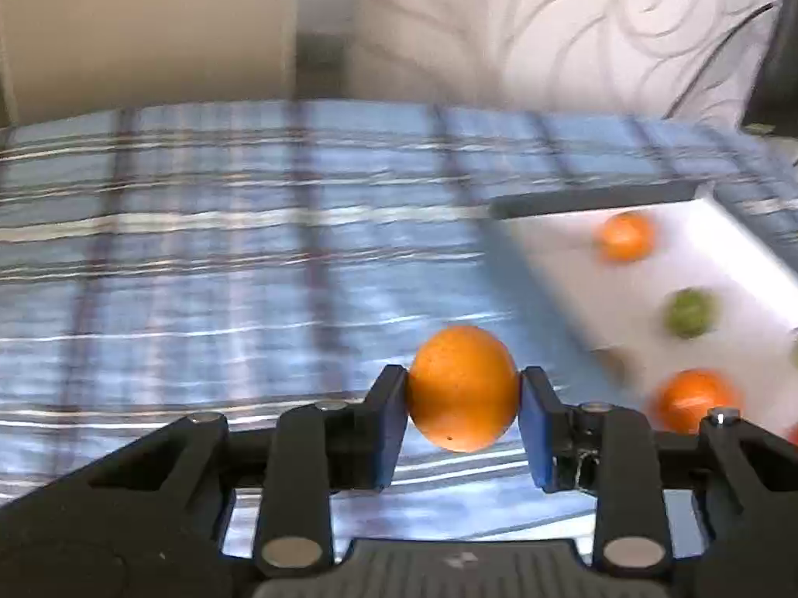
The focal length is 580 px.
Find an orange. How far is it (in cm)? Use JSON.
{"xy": [463, 376], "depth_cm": 13.9}
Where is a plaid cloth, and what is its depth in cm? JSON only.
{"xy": [145, 267], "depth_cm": 28.4}
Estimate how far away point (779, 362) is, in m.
0.29
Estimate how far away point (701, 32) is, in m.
0.62
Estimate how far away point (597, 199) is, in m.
0.34
